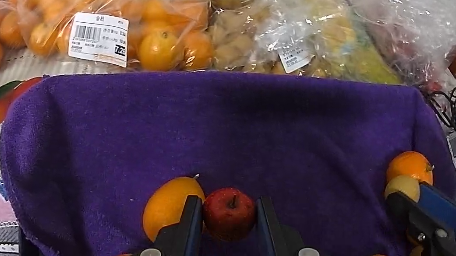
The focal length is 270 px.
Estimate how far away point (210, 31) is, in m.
0.211
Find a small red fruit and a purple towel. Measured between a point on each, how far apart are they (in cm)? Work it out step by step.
Small red fruit: at (228, 210), depth ≈ 10.9 cm
Purple towel: at (87, 146), depth ≈ 15.1 cm
Difference across the image ≈ 9.0 cm
Depth difference = 15.1 − 10.9 = 4.2 cm
Distance = √(difference across the image² + depth difference²) = √(9.0² + 4.2²) = 9.9 cm
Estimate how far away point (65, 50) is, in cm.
18.0
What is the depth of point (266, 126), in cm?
19.3
